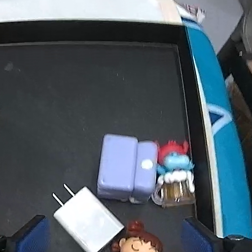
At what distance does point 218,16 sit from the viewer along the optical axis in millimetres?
1155

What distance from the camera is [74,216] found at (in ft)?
0.80

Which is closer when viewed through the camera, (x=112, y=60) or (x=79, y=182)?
(x=79, y=182)

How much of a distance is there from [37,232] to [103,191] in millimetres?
136

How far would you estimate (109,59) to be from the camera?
0.34 m

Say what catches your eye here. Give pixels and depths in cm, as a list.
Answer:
- black tray (72,104): 31.1 cm
- white charger (89,221): 24.2 cm

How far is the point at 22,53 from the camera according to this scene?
1.099ft

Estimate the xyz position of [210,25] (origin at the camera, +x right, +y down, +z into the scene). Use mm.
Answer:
(320, -383, 1125)

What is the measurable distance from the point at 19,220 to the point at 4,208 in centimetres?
1.8

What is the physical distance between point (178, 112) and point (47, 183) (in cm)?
14.7

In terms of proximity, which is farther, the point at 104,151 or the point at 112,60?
the point at 112,60

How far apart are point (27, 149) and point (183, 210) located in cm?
15.5

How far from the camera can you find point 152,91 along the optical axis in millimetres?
326

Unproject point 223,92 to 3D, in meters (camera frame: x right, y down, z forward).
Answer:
(0.110, -0.039, 0.346)

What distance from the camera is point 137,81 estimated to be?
33.0cm

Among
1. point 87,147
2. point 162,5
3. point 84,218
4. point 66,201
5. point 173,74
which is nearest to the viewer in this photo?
point 84,218

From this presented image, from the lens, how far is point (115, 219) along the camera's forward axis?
0.25 meters

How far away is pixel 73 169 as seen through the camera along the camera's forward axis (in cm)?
28.1
